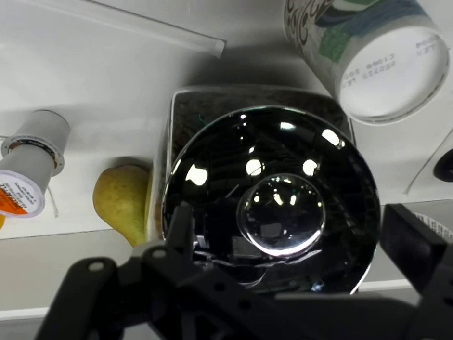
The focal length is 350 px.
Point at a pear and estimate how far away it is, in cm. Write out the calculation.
Position in the image: (120, 189)
Edge pixels: (118, 232), (121, 166)
Span in the image = √((121 − 118)² + (232 − 166)²) = 66 px
Real span ≈ 6.6 cm
Distance from the camera = focal length × real span / span in the image = 350 × 6.6 / 66 = 35.0 cm
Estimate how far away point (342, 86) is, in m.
0.20
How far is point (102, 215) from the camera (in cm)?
35.2
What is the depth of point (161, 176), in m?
0.24
